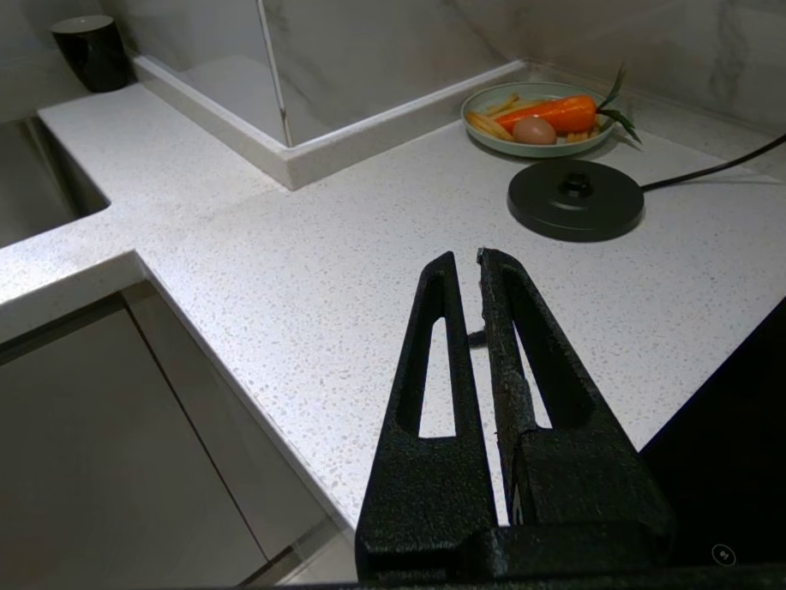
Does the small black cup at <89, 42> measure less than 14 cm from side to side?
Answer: Yes
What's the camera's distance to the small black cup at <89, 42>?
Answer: 31.1 in
